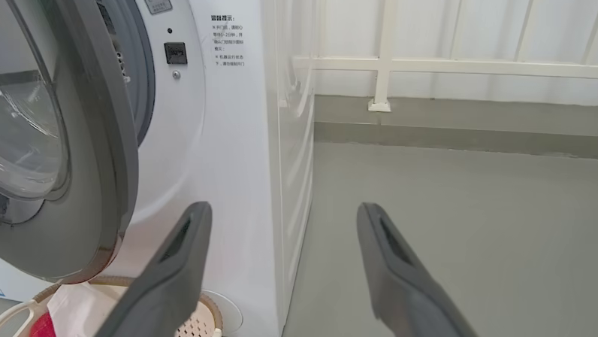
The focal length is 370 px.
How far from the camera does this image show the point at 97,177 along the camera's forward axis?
0.889 feet

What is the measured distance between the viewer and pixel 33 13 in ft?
0.681

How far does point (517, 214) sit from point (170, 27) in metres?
0.872

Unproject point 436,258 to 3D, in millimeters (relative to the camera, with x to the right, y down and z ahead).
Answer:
(272, 181, 770)

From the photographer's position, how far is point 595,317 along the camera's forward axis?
63.8 cm

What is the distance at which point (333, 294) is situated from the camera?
67.7cm

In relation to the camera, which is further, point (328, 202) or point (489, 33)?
point (489, 33)

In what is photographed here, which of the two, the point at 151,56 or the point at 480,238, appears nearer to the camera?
the point at 151,56

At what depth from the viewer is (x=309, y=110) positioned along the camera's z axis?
0.722 m

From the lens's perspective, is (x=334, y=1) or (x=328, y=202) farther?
(x=334, y=1)

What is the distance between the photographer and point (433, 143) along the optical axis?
1.200 m

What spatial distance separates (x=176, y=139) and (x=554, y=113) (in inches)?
51.73

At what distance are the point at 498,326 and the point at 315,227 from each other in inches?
14.85

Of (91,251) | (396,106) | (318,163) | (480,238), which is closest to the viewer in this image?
(91,251)

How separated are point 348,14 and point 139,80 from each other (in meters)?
0.959

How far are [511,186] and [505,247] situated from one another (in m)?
0.264

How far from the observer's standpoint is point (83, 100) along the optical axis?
0.233 metres

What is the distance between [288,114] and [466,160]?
83.6cm

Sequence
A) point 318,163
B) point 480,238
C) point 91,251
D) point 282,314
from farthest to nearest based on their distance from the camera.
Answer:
point 318,163 → point 480,238 → point 282,314 → point 91,251

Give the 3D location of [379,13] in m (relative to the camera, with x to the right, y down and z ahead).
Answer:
(0.251, -0.493, 1.173)

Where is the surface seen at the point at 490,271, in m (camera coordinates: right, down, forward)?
(0.362, 0.195, 0.734)

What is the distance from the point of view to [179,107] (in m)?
0.396

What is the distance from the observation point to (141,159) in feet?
1.452
